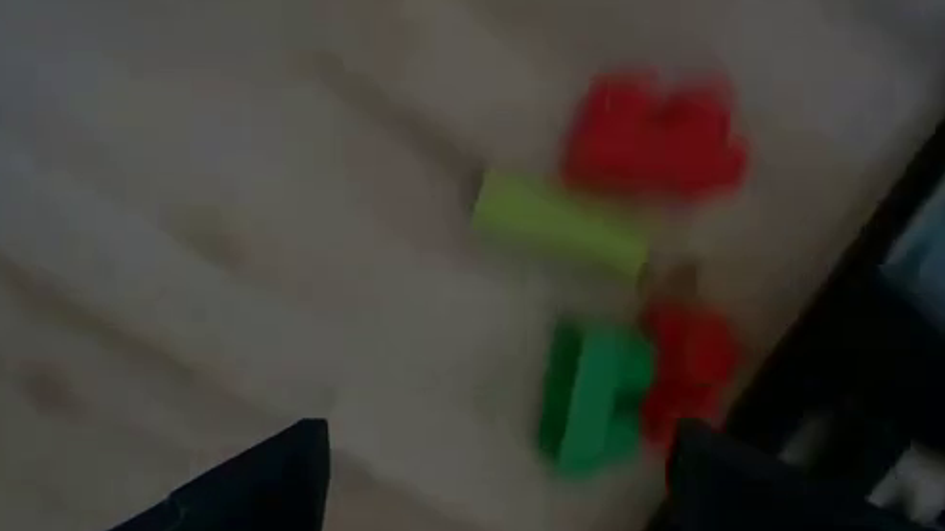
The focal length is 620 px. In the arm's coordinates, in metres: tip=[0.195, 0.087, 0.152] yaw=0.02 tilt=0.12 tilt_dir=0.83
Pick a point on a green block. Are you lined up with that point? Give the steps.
Green block: pixel (526, 209)
Going straight down, the gripper lands at: (434, 277)
Gap right in the image ≈ 0.036 m
Gap up in the image ≈ 0.029 m
Image right, in the arm's axes = (cos(yaw), sin(yaw)) = (cos(0.02), sin(0.02)) = (1.000, 0.020)
Image up, in the arm's axes = (-sin(yaw), cos(yaw)) = (-0.020, 1.000)
Move = gap right × image right + gap up × image up = 0.036 × (1.000, 0.020) + 0.029 × (-0.020, 1.000) = (0.035, 0.030) m
Target = tip + move = (0.195, 0.087) + (0.035, 0.030) = (0.230, 0.117) m
Distance to move = √(0.035² + 0.030²) = 0.046 m
Lined up (within 0.02 m)? 0.046 ≥ 0.02, so no
